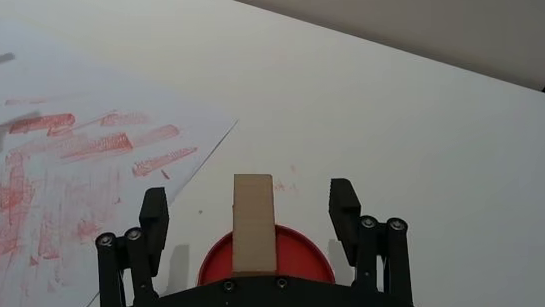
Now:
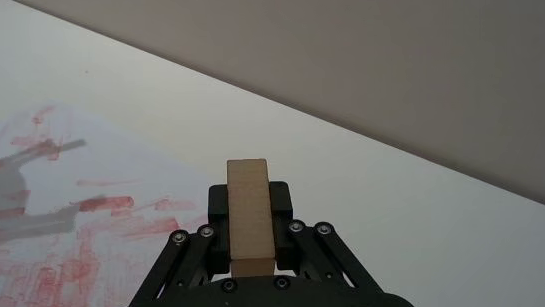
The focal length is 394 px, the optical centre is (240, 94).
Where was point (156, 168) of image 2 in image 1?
[101, 81]
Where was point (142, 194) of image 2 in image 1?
[84, 112]
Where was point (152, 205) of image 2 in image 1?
[97, 121]
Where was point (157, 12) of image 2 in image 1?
out of view
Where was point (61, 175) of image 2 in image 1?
out of view
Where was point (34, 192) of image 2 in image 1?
out of view
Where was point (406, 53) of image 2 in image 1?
out of view
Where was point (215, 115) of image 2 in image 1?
[170, 21]
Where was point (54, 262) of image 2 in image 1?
out of view
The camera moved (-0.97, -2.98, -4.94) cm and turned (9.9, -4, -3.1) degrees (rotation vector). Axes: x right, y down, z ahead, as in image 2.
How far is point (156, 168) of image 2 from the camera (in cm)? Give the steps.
Match in image 1: (101, 81)
Lens distortion: small
With the camera's turn undone = (101, 81) rotated by (-9.9, 4, 3.1) degrees = (129, 142)
Disparity in x = 129 − 156 = -27 px
Pixels from centre = 129 − 240 = -111 px
Depth = (focal length × move right − pixels from centre × move ahead) / disparity = (394 × (-0.97) − (-111) × (-4.94)) / (-27) = (-382.18 − 548.34) / (-27) = -930.52 / (-27) = 34.5 cm
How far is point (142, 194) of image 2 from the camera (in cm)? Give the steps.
Match in image 1: (84, 112)
Lens distortion: small
With the camera's turn undone = (84, 112) rotated by (-9.9, 4, 3.1) degrees = (110, 172)
Disparity in x = 110 − 142 = -32 px
Pixels from centre = 110 − 240 = -130 px
Depth = (focal length × move right − pixels from centre × move ahead) / disparity = (394 × (-0.97) − (-130) × (-4.94)) / (-32) = (-382.18 − 642.2) / (-32) = -1024.38 / (-32) = 32.0 cm
